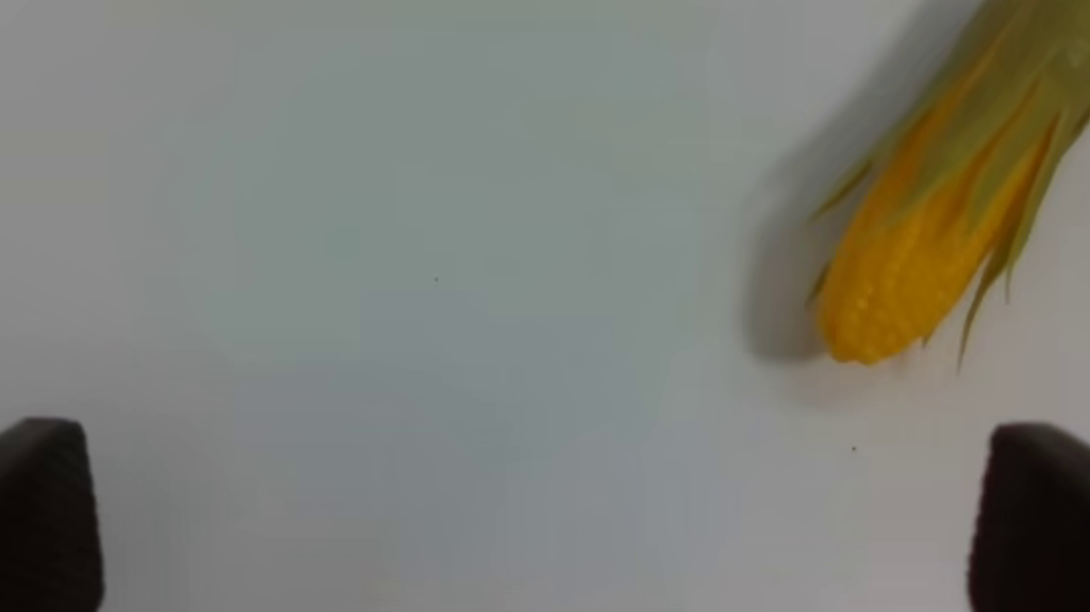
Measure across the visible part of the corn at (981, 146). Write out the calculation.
Real size ≈ 4.5 cm
Endpoints: (915, 106), (1046, 187)
Size in the image = √((1046 − 915)² + (187 − 106)²) = 154 px
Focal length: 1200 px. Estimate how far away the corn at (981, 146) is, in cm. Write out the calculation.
Depth = focal length × real size / size in the image = 1200 × 4.5 / 154 = 35.1 cm
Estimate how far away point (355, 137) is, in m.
0.423
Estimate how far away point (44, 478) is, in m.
0.110
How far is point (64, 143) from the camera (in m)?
0.417
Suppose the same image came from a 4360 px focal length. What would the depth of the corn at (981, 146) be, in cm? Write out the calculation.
Depth = focal length × real size / size in the image = 4360 × 4.5 / 154 = 127.4 cm
